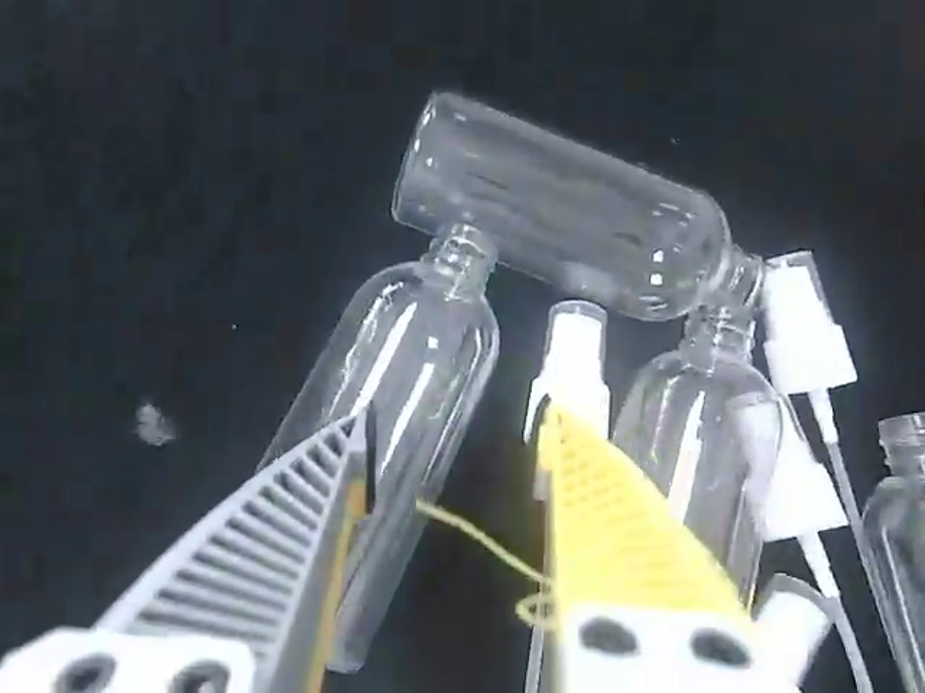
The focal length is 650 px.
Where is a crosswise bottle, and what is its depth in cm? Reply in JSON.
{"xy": [564, 210], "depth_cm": 18.0}
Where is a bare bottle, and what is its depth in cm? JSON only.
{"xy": [398, 368], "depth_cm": 15.9}
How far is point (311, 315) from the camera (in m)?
0.20
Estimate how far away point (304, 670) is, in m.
0.09
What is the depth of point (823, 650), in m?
0.18
